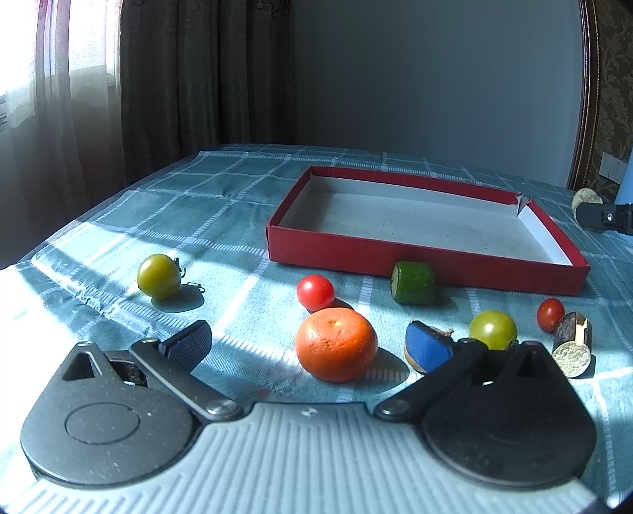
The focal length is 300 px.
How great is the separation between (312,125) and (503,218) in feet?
3.689

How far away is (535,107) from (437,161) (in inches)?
27.79

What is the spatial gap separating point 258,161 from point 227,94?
1.858ft

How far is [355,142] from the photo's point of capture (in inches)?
49.26

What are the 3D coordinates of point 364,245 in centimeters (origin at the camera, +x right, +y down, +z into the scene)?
(4.2, -0.5, 22.4)

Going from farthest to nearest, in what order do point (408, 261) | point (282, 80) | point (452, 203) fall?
point (282, 80)
point (452, 203)
point (408, 261)

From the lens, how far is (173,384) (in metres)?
0.069

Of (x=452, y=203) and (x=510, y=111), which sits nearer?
(x=452, y=203)

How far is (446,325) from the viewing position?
0.637 ft

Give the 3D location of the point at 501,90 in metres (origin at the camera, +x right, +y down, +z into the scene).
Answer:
(0.747, -0.624, 0.835)

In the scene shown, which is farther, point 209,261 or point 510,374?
point 209,261

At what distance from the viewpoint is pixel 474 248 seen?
282 millimetres

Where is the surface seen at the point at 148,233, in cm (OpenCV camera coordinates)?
(-18.2, -2.0, 29.9)

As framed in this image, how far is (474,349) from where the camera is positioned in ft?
0.287

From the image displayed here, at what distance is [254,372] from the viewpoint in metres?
0.158

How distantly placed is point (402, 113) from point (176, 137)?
2.880 feet

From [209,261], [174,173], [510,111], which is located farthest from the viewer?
[510,111]

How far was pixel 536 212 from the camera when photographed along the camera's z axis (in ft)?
1.046

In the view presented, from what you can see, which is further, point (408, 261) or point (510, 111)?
point (510, 111)

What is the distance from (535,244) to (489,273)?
0.525ft

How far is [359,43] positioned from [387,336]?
1.262m

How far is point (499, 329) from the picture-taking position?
152 millimetres

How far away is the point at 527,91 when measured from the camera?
775 mm
